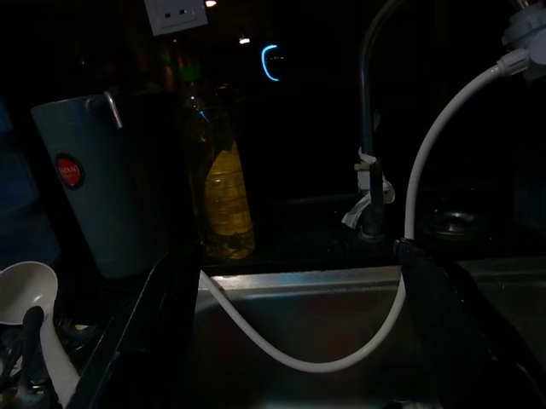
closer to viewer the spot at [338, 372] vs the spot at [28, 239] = The spot at [338, 372]
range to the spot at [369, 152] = 421 mm
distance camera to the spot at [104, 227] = 437 mm
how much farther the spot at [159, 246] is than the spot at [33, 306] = 77 mm
